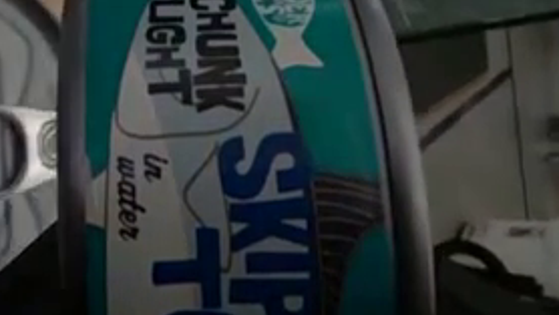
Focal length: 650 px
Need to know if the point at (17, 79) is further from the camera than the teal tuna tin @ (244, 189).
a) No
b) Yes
b
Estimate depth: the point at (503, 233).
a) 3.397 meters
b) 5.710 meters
a
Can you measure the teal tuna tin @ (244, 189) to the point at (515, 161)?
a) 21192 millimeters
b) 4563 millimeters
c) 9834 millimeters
b
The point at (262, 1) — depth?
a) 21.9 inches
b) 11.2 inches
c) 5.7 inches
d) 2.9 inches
d
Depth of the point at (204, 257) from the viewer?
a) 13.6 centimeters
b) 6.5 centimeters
b
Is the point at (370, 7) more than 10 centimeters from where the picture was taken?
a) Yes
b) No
b
